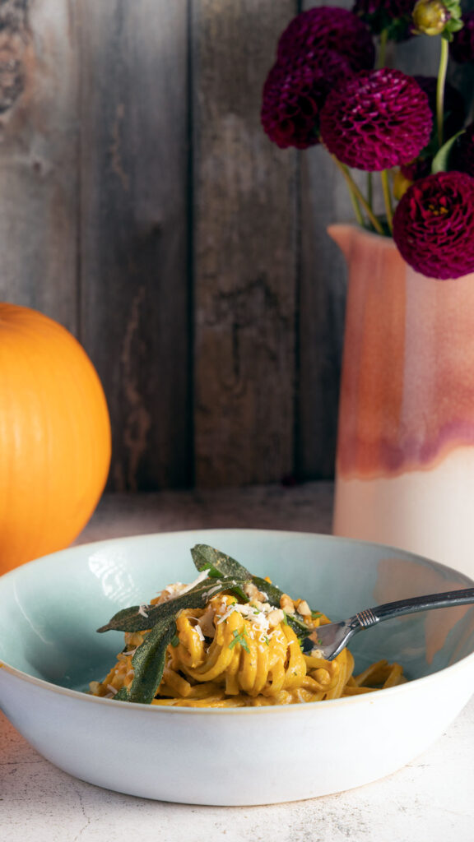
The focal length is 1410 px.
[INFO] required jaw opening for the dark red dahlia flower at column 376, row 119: 2.5 inches
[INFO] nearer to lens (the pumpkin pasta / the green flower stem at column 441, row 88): the pumpkin pasta
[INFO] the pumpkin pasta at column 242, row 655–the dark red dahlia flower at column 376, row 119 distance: 12.8 inches
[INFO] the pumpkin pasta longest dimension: 5.6 inches
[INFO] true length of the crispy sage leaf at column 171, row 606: 3.0 inches
